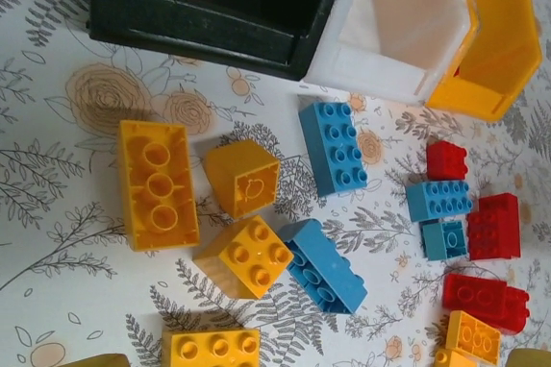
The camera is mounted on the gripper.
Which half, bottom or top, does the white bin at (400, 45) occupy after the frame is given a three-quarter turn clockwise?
top
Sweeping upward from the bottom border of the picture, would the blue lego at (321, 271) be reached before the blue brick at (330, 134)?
yes
